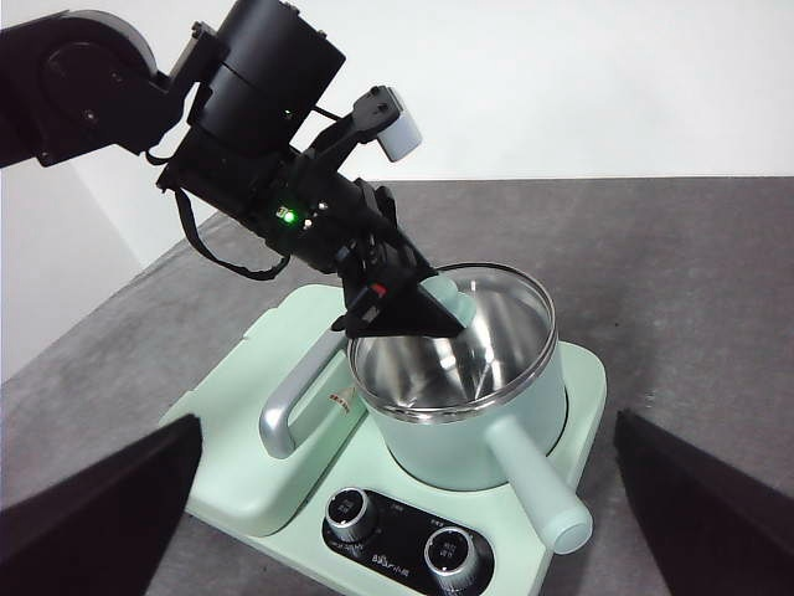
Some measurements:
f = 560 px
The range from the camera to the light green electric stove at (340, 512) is 40.4 centimeters.
